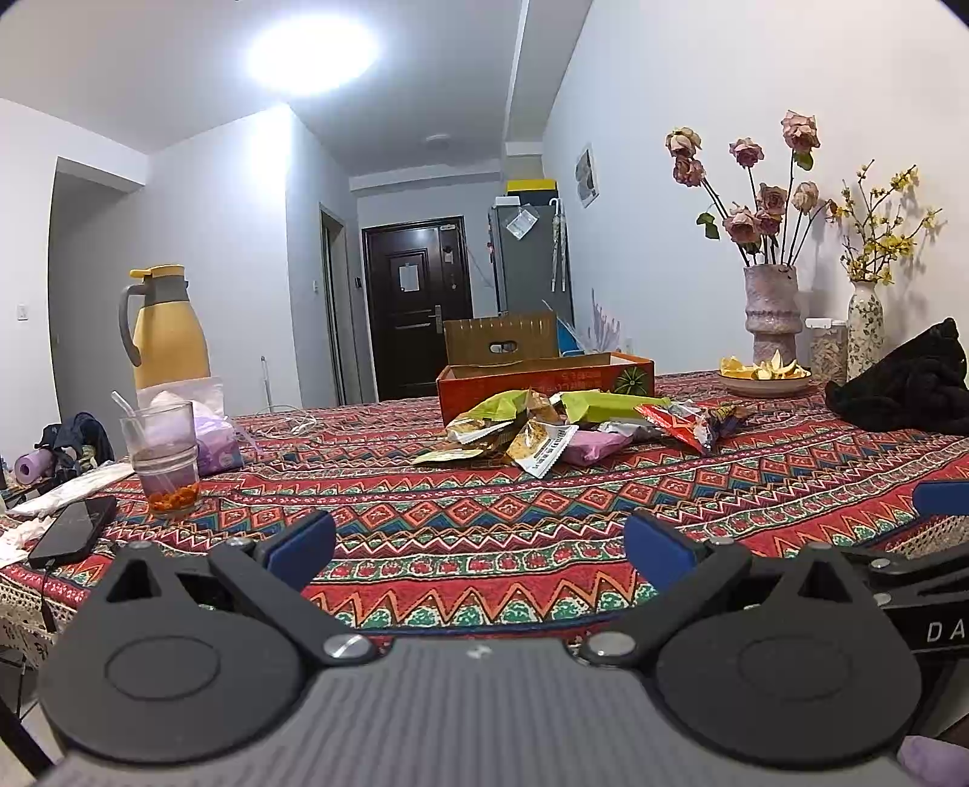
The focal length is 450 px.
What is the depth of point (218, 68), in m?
1.879
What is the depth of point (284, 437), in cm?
67.5
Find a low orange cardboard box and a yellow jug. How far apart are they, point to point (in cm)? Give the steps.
Low orange cardboard box: at (462, 386), depth ≈ 65.1 cm
Yellow jug: at (169, 351), depth ≈ 55.9 cm
Gap in the image plane ≈ 44.3 cm
Depth gap = 65.1 - 55.9 = 9.2 cm
Distance = √(gap in the image plane² + depth gap²) = √(44.3² + 9.2²) = 45.2 cm
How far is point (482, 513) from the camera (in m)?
0.344
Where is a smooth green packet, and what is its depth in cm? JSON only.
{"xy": [583, 405], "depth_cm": 50.7}
